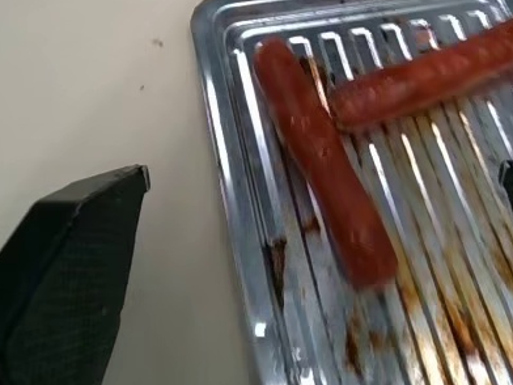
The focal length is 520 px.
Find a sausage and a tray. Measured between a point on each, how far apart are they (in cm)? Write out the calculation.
Sausage: pixel (309, 136), depth ≈ 15.8 cm
Tray: pixel (440, 360), depth ≈ 14.3 cm
Gap across the image ≈ 7.2 cm
Depth gap = 15.8 - 14.3 = 1.5 cm
Straight-line distance = √(gap across the image² + depth gap²) = √(7.2² + 1.5²) = 7.4 cm
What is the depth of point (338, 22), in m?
0.20
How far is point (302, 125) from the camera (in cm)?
16.0
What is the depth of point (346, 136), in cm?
17.3
